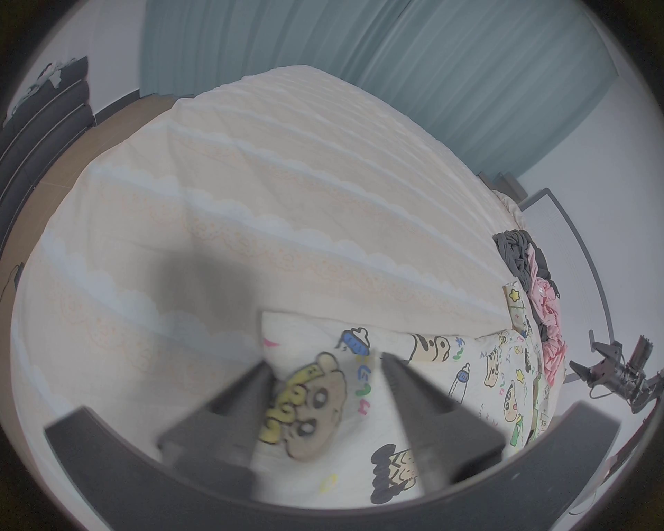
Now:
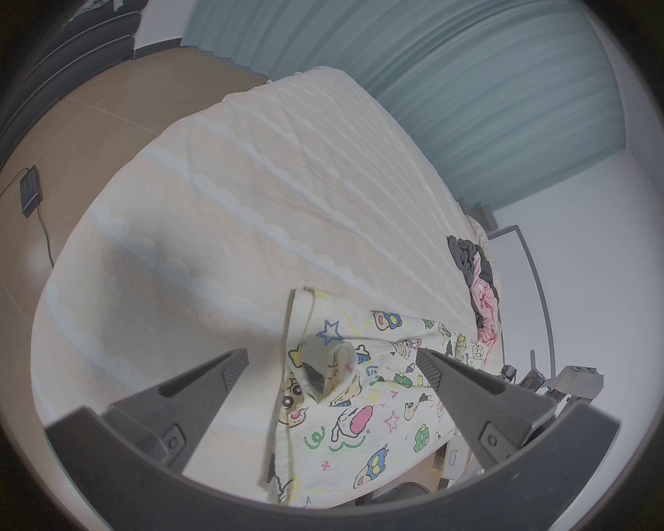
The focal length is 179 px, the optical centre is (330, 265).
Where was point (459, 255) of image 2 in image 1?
[511, 255]
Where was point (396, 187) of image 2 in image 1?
[416, 193]
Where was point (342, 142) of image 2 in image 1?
[298, 145]
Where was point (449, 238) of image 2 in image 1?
[497, 237]
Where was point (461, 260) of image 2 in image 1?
[514, 261]
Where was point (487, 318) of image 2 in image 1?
[551, 326]
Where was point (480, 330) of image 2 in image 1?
[545, 344]
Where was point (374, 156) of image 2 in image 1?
[368, 151]
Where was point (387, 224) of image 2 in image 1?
[420, 294]
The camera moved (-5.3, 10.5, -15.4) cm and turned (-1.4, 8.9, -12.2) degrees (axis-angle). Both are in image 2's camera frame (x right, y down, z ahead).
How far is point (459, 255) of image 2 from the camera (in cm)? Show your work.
Same point in image 1: (511, 255)
Lens distortion: too large to triangulate
Depth by eye ≈ 55.2 cm
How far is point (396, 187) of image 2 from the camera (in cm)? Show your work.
Same point in image 1: (416, 193)
Lens distortion: too large to triangulate
Depth by eye ≈ 39.7 cm
